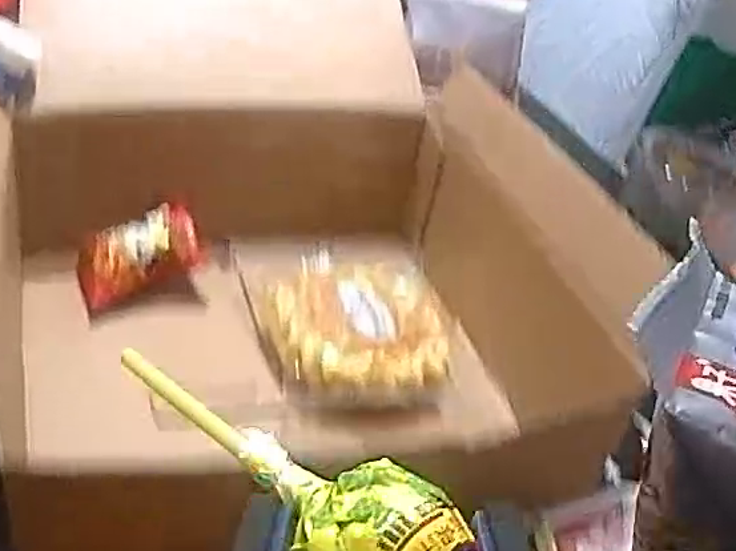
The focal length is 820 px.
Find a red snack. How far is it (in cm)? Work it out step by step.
Location: (144, 253)
Opposite edges: (80, 281), (196, 228)
Size in pixels = √((196 - 80)² + (281 - 228)²) = 128 px
Physical size ≈ 6.7 cm
Distance from the camera = focal length × physical size / size in pixels = 820 × 6.7 / 128 = 42.9 cm
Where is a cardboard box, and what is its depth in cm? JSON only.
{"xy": [210, 0], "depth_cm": 44.0}
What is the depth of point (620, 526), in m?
0.329
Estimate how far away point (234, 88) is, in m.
0.429
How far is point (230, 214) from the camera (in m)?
0.463
